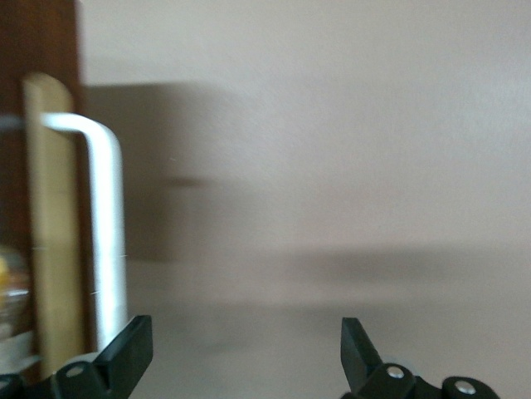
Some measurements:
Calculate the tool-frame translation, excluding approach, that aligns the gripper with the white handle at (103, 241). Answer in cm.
Left by 8 cm, up by 4 cm.
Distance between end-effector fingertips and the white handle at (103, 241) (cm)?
About 9 cm.
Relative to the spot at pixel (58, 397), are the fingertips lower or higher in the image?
Higher.
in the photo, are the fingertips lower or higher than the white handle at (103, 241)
Lower.
